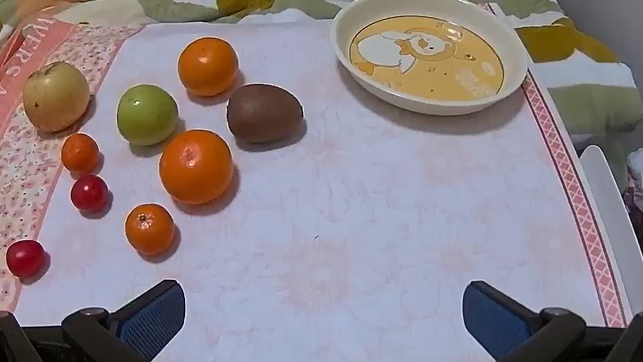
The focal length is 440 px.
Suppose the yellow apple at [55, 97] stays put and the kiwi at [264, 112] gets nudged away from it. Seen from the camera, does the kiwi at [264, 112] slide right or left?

Right.

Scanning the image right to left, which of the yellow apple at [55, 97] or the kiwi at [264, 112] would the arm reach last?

The yellow apple.

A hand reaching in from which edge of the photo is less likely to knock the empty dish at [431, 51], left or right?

Left.

